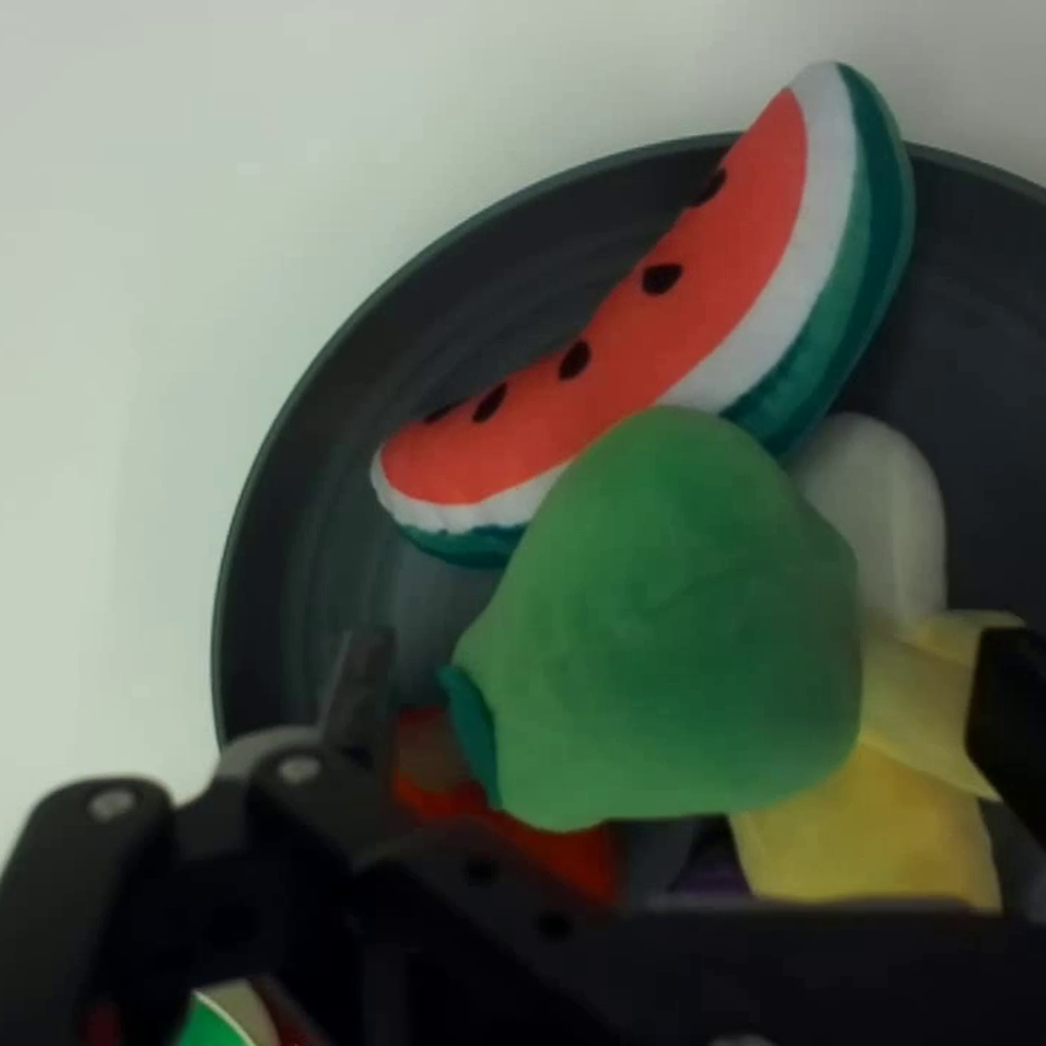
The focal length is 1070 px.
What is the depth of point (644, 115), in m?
0.258
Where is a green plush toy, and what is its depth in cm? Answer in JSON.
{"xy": [653, 677], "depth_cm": 16.1}
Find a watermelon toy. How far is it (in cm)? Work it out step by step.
Position in the image: (731, 329)
Opposite edges: (457, 562), (907, 163)
Apparent size = √((907 - 457)² + (562 - 163)²) = 601 px
Real size ≈ 11.9 cm
Depth = focal length × real size / apparent size = 1070 × 11.9 / 601 = 21.2 cm
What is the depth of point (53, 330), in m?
0.284
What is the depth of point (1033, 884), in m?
0.272
